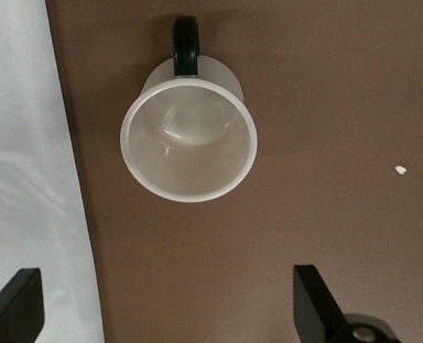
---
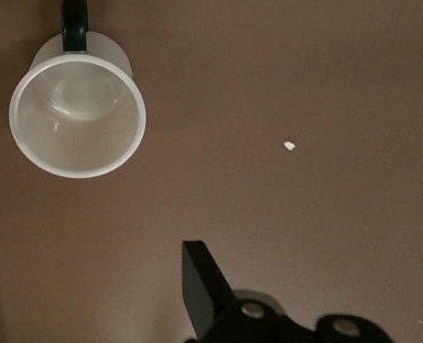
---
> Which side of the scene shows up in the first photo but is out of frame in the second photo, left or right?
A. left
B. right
A
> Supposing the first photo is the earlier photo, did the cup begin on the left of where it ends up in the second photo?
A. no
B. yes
A
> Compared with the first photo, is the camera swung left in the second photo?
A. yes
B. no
B
